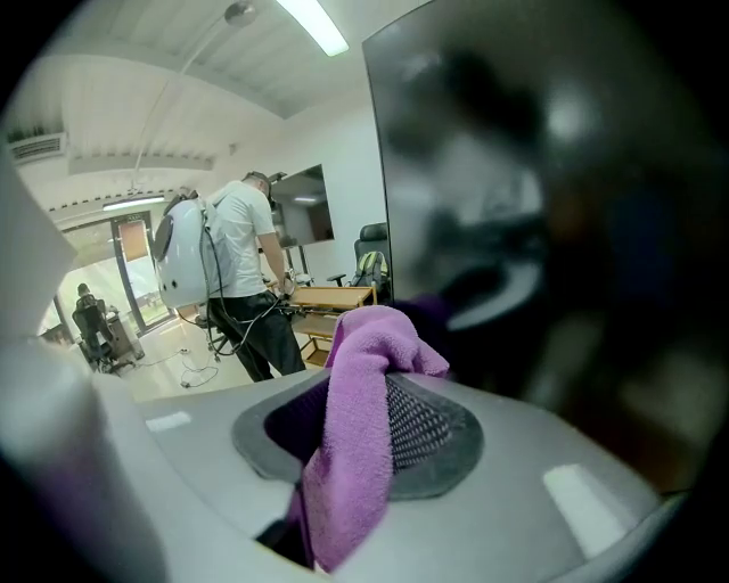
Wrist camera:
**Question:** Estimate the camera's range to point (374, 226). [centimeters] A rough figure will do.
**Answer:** 163 cm.

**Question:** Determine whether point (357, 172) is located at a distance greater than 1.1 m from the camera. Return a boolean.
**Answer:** True

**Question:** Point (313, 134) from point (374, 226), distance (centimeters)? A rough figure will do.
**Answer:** 125 cm.

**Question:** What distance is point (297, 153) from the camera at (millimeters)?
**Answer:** 1571 mm.

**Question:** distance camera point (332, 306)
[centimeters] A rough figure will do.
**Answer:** 95 cm.

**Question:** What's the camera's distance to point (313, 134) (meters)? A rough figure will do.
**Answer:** 1.45 m.

